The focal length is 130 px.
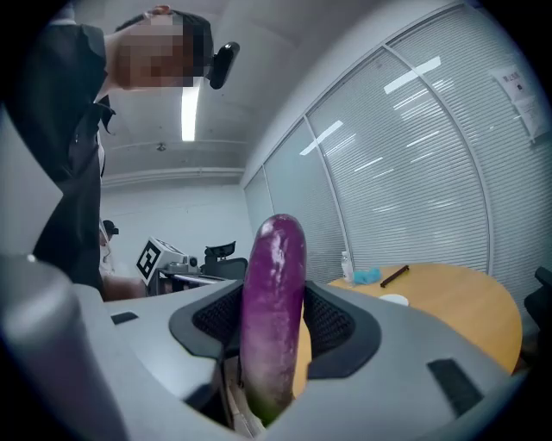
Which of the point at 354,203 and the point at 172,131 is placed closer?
the point at 354,203

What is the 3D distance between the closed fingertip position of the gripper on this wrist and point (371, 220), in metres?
1.124

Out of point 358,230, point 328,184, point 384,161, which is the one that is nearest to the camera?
point 384,161

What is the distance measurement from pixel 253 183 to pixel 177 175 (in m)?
1.641

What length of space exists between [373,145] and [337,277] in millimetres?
1287

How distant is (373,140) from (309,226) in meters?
1.075

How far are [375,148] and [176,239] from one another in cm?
346.4

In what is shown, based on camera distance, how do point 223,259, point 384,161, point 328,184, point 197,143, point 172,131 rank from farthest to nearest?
point 197,143, point 172,131, point 223,259, point 328,184, point 384,161

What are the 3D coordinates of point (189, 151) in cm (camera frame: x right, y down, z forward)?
(-207.5, -163.2, 260.4)

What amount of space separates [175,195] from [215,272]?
2351mm

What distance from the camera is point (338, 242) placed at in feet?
3.970

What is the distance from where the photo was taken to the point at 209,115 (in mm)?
2062

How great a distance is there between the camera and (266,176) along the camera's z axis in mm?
2161

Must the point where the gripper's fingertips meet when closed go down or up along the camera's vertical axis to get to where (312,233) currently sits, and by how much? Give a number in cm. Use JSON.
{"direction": "down", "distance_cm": 12.6}

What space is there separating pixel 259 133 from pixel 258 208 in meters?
1.431

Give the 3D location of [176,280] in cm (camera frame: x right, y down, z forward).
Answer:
(-14.5, 9.1, 15.4)

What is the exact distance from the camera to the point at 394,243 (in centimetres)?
76.4

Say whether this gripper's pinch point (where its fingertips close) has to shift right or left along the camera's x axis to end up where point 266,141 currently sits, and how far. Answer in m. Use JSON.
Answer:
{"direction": "left", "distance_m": 0.151}

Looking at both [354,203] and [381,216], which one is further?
[354,203]

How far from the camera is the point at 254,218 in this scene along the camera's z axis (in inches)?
110.92

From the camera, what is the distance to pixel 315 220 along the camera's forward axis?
1.435 m

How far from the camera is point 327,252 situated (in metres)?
1.345

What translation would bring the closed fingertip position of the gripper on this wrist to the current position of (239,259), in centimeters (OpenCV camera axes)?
(-39.6, 40.6, 128.5)

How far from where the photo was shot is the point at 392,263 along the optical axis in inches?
30.40

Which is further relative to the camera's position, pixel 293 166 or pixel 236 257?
pixel 236 257

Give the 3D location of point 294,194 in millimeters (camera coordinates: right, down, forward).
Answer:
(249, -319, 1669)

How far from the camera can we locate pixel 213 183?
9.761 feet
